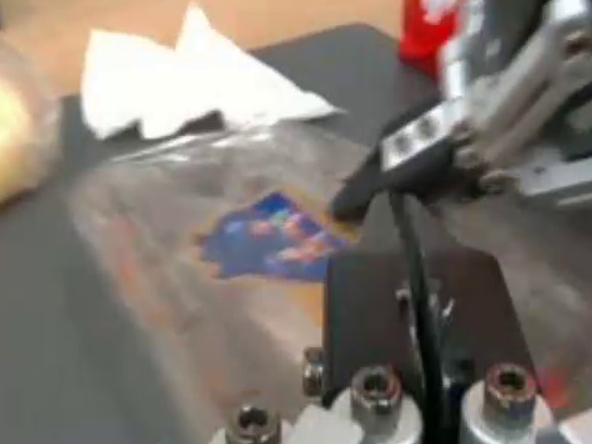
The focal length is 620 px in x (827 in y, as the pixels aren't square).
[request] If I'm looking through this camera, how far away is the spot at pixel (187, 130) (mm)? Number only.
[reply] 361
[request] How far is the spot at pixel (464, 437) from me, looking through this camera (mm)? Number only.
[reply] 90
[request] Order the spot at pixel (278, 249) and the spot at pixel (383, 16) by distance to the camera: which is closest?
[reply] spot at pixel (278, 249)
[request] the spot at pixel (248, 177) further than 800 millimetres from cam
[reply] no
[request] How much is the distance from the spot at pixel (248, 177) to the spot at pixel (464, 437) (mm)? Number only.
[reply] 246
[request] So which is further, the spot at pixel (440, 259) or the spot at pixel (105, 351)?
[reply] spot at pixel (105, 351)
